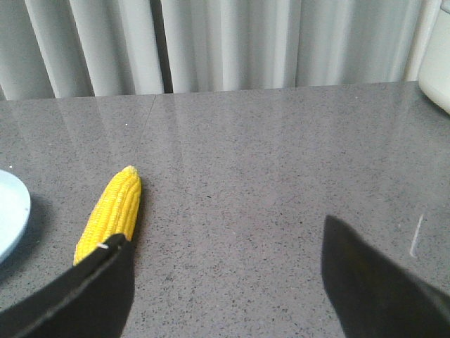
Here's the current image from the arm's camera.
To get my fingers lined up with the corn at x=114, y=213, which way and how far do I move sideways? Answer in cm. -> Left 12.3 cm
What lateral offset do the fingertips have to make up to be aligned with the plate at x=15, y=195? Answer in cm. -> Left 27.9 cm
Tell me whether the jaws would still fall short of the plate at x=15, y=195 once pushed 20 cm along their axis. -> Yes
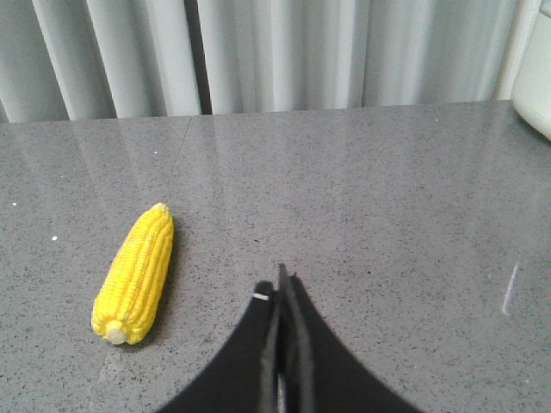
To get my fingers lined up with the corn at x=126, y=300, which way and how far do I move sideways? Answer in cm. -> Left 12.2 cm
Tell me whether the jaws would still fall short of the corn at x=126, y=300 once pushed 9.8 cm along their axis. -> Yes
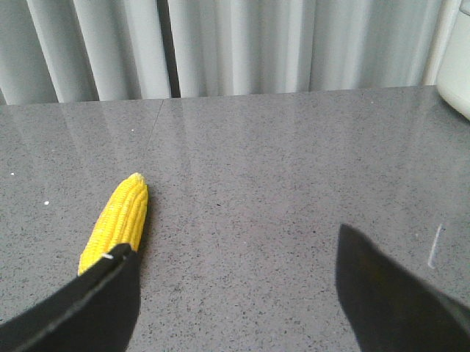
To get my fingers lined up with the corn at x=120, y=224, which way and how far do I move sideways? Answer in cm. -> Left 12.3 cm
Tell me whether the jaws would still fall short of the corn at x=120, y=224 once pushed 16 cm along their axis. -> Yes
